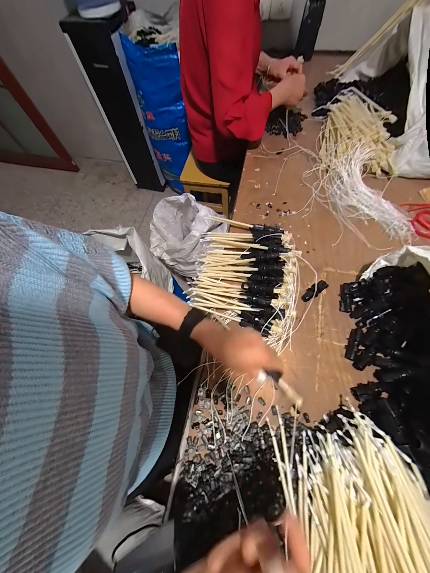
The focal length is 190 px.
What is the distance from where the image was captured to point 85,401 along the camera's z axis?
7.00 inches

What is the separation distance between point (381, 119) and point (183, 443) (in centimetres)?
98.7

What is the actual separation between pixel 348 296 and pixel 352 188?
34.3cm

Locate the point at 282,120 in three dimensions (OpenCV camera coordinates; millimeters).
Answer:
(242, -591, 691)

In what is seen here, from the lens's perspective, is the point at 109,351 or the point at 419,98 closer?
the point at 109,351

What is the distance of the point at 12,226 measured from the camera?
0.175 metres

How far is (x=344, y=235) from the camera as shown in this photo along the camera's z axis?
505mm

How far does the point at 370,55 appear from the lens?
2.398 feet

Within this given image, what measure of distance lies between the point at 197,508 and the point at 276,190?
2.372ft

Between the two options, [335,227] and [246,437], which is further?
[335,227]

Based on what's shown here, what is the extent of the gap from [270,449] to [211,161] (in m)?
0.938

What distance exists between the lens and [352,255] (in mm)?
492

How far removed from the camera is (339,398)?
1.224 ft

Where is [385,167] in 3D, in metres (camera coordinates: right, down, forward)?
(0.491, -0.344, 0.559)

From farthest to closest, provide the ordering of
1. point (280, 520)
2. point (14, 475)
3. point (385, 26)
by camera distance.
1. point (385, 26)
2. point (280, 520)
3. point (14, 475)

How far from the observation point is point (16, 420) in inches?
5.28

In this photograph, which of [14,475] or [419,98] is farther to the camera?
[419,98]

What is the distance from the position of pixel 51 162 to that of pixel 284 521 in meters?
2.219

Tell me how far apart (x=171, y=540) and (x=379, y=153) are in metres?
0.905

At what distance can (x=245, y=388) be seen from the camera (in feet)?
1.248

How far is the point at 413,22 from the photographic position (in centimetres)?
52.6

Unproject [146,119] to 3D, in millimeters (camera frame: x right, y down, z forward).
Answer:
(-351, -860, 1000)

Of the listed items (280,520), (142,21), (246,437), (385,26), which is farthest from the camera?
(142,21)
